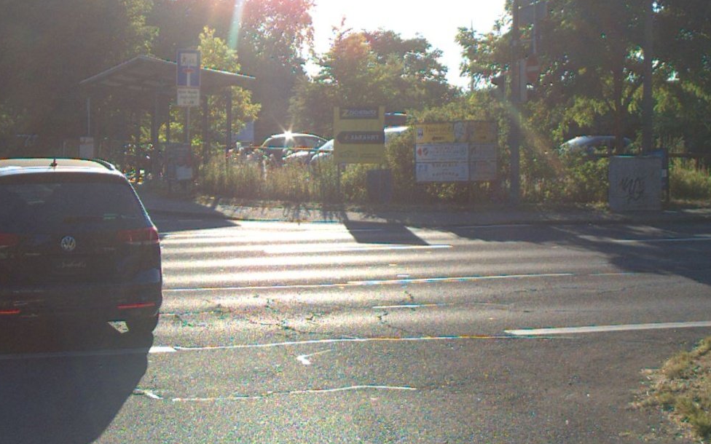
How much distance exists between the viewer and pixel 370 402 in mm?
7729

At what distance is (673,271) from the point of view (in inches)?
623

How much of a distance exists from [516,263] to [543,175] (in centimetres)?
1128

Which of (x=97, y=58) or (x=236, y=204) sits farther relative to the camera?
(x=97, y=58)

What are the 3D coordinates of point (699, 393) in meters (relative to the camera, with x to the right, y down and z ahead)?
(2.20, 1.04, 7.79)

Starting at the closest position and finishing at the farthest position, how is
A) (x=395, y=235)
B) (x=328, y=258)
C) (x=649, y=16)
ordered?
1. (x=328, y=258)
2. (x=395, y=235)
3. (x=649, y=16)

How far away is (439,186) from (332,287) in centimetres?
1371

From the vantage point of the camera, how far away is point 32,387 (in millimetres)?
7982

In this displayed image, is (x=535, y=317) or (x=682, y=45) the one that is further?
(x=682, y=45)

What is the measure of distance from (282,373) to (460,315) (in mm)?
3535

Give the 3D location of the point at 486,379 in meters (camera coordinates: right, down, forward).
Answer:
(0.92, 1.05, 8.42)

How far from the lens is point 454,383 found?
8.28 meters

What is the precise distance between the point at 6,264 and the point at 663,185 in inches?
807

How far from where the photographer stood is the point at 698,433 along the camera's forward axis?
6.82 m

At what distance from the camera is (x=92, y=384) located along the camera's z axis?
8262mm

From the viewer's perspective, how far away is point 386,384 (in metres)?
8.23

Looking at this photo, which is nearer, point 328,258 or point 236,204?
point 328,258

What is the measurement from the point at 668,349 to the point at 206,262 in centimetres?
825

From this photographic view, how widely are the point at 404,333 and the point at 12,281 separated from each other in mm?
3632

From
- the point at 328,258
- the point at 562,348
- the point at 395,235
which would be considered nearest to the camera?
the point at 562,348

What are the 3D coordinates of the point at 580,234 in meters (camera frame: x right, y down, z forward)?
(4.07, 0.21, 21.68)

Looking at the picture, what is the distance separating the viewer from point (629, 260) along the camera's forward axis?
17324 millimetres

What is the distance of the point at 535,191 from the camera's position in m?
28.2
